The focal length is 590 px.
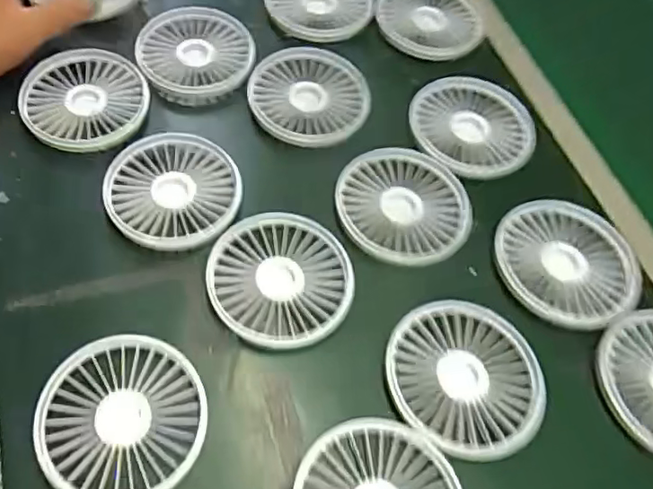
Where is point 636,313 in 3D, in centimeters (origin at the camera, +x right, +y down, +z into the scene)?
(19.0, 4.3, 38.5)

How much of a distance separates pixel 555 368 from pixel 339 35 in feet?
0.966

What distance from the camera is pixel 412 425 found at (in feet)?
1.094

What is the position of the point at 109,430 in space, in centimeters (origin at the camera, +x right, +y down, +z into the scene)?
(-11.8, 10.1, 30.9)

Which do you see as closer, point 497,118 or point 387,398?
point 387,398

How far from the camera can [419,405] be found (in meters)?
0.342

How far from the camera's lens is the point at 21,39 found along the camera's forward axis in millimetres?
410

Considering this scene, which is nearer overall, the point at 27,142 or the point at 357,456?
the point at 357,456

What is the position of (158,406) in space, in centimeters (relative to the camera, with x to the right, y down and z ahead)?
(-9.4, 9.0, 32.1)

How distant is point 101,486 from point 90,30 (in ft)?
1.074

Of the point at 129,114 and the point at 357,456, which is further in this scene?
the point at 129,114

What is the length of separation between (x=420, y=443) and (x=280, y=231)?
0.513 feet

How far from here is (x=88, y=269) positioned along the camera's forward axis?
36.3 cm

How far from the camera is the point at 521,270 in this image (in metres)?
0.394

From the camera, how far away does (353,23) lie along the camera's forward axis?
0.478 m

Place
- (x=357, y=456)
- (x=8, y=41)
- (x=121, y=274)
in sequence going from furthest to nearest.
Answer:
1. (x=8, y=41)
2. (x=121, y=274)
3. (x=357, y=456)

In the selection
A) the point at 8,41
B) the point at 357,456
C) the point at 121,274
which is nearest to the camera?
the point at 357,456

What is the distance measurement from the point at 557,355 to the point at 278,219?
0.623ft

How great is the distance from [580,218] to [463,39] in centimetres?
17.9

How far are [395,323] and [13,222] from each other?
255mm

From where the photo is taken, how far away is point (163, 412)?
320 millimetres

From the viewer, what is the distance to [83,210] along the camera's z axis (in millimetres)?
382

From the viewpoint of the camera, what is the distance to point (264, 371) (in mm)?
350
